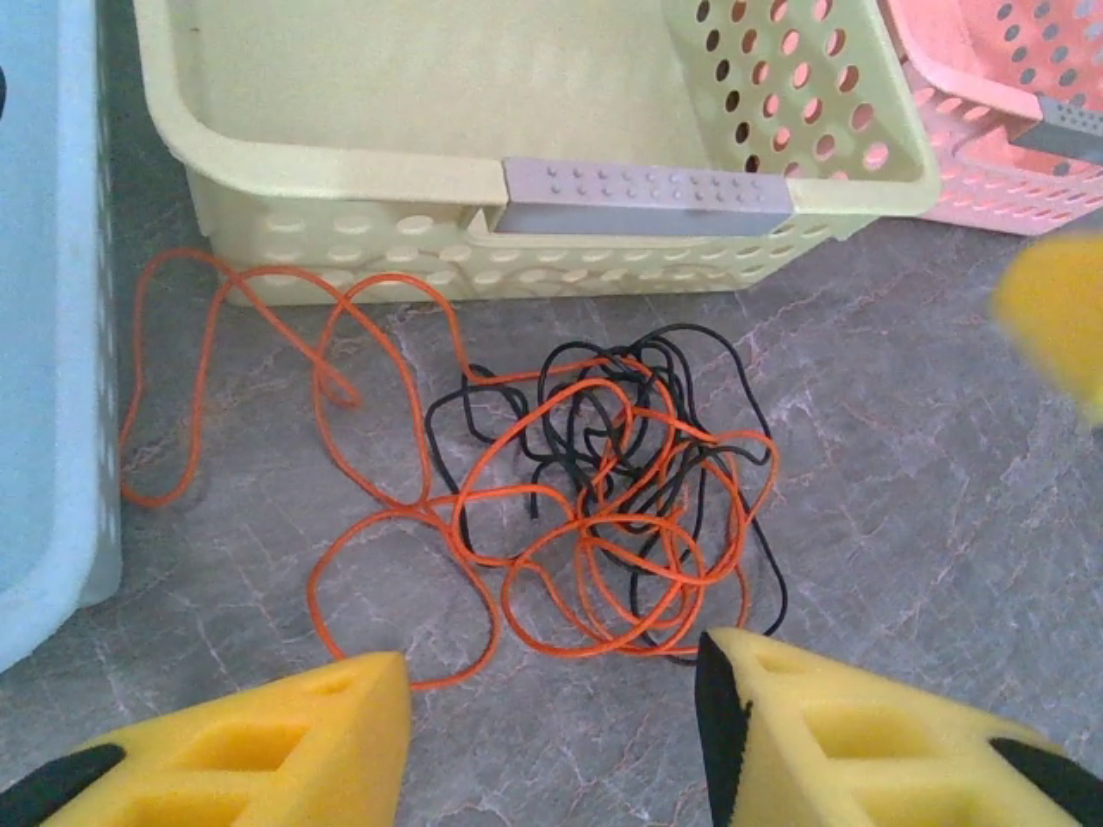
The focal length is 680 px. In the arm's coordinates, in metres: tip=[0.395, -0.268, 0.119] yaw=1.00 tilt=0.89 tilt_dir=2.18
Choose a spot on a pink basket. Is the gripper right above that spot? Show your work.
Pink basket: at (983, 128)
Spot straight below the gripper: (395, 664)
Gap right in the picture ≈ 0.188 m
Gap up in the picture ≈ 0.183 m
Picture right, in the arm's axes = (cos(yaw), sin(yaw)) = (cos(1.00), sin(1.00)) = (0.540, 0.841)
Picture up, in the arm's axes = (-sin(yaw), cos(yaw)) = (-0.841, 0.540)
Move = gap right · picture right + gap up · picture up = 0.188 · (0.540, 0.841) + 0.183 · (-0.841, 0.540) = (-0.052, 0.257) m
New position = tip + move = (0.395, -0.268) + (-0.052, 0.257) = (0.343, -0.011) m
Distance to move = √((-0.052)² + 0.257²) = 0.262 m
Lined up (within 0.02 m)? 0.262 ≥ 0.02, so no
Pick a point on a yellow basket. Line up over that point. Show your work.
Yellow basket: at (454, 193)
Spot straight below the gripper: (395, 664)
Gap right in the picture ≈ -0.012 m (measured parallel to the ground, though from here the point appears right of the landing spot)
Gap up in the picture ≈ 0.089 m
Picture right, in the arm's axes = (cos(yaw), sin(yaw)) = (cos(1.00), sin(1.00)) = (0.540, 0.841)
Picture up, in the arm's axes = (-sin(yaw), cos(yaw)) = (-0.841, 0.540)
Move = gap right · picture right + gap up · picture up = -0.012 · (0.540, 0.841) + 0.089 · (-0.841, 0.540) = (-0.081, 0.038) m
New position = tip + move = (0.395, -0.268) + (-0.081, 0.038) = (0.314, -0.230) m
Distance to move = √((-0.081)² + 0.038²) = 0.089 m
Lined up to begin with (within 0.02 m)? 0.089 ≥ 0.02, so no
